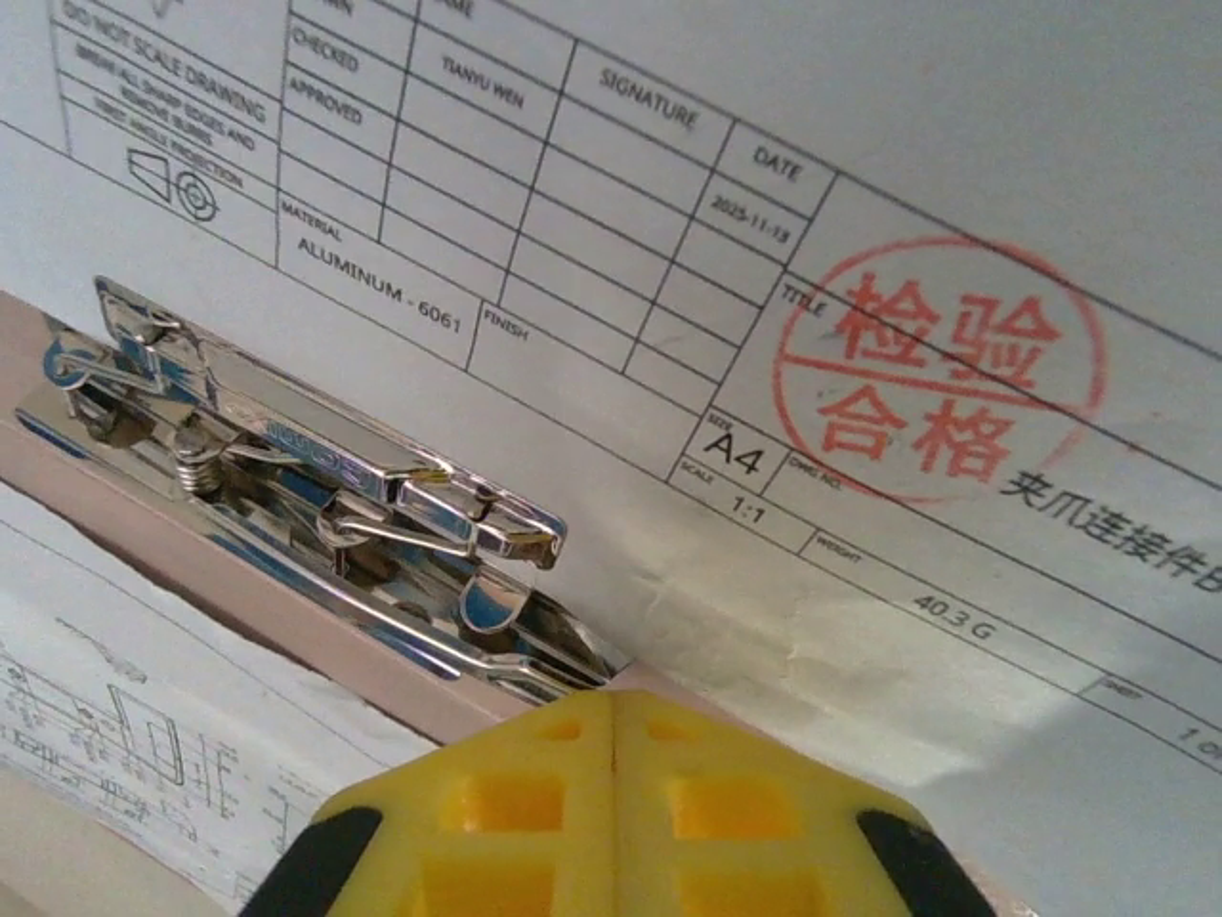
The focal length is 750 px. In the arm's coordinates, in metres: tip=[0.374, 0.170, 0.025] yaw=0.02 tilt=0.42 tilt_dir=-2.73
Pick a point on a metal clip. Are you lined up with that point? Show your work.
Metal clip: pixel (350, 511)
Where the gripper would land: (646, 667)
Offset right in the image: about -0.043 m
Offset up in the image: about 0.015 m
Image right, in the arm's axes = (cos(yaw), sin(yaw)) = (cos(0.02), sin(0.02)) = (1.000, 0.020)
Image up, in the arm's axes = (-sin(yaw), cos(yaw)) = (-0.020, 1.000)
Move = offset right * image right + offset up * image up = -0.043 * (1.000, 0.020) + 0.015 * (-0.020, 1.000) = (-0.043, 0.014) m
Goal = tip + move = (0.374, 0.170) + (-0.043, 0.014) = (0.331, 0.184) m
Distance to move = sqrt((-0.043)^2 + 0.014^2) = 0.045 m
Lined up (within 0.02 m)? 0.045 >= 0.02, so no
